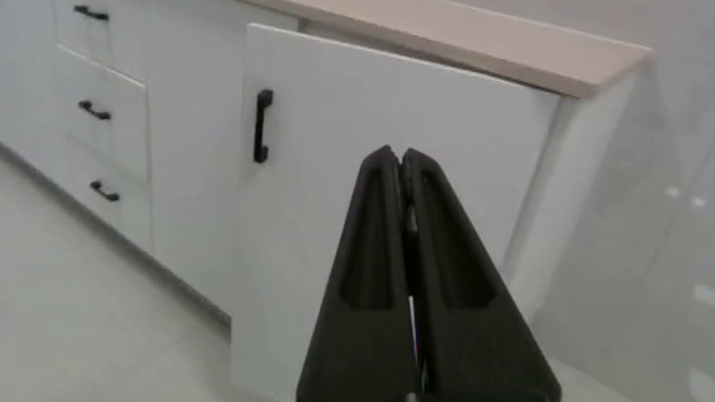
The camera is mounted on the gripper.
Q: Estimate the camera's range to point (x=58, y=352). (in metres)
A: 1.028 m.
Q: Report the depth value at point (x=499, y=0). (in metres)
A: 1.113 m.
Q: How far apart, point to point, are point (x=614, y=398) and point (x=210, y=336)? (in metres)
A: 0.955 m.
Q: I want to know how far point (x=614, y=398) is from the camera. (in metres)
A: 1.139 m.
